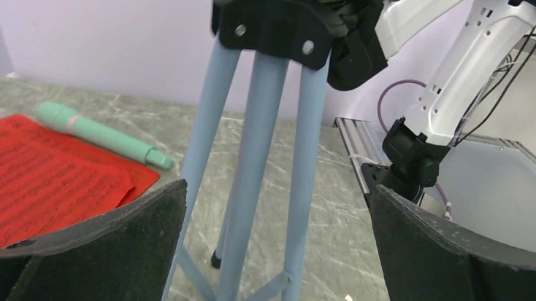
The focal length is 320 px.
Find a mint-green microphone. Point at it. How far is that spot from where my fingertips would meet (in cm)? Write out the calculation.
Where the fingertips would meet: at (276, 189), depth ≈ 14.9 cm
Mint-green microphone: at (59, 117), depth ≈ 49.4 cm
Forward = object depth − fingertip depth = 49.4 − 14.9 = 34.5 cm
Right of the fingertips ≈ -35.9 cm
Down from the fingertips ≈ -7.2 cm
Total distance = √(forward² + right² + down²) = √(34.5² + (-35.9)² + (-7.2)²) = 50.3 cm
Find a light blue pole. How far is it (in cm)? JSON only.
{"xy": [312, 77], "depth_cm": 15.2}
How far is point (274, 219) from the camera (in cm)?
46.6
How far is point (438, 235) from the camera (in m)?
0.085
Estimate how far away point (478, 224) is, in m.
0.559
